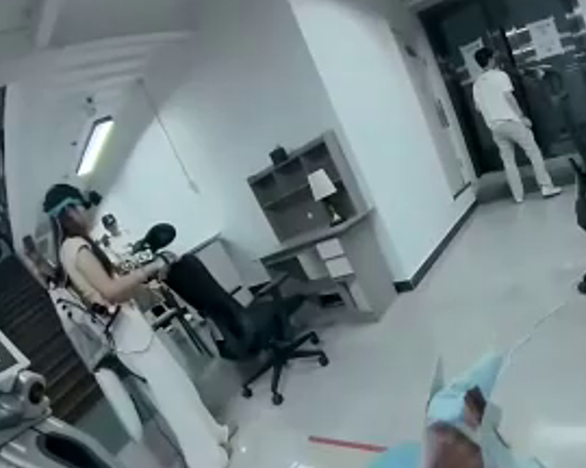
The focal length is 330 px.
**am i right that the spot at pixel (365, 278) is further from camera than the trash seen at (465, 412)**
Yes.

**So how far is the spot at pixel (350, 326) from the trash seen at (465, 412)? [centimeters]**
232.9 cm.

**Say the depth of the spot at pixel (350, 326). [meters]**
2.320 m.

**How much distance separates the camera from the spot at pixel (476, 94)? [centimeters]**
311.1 cm.

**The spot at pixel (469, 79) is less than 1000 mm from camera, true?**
No.

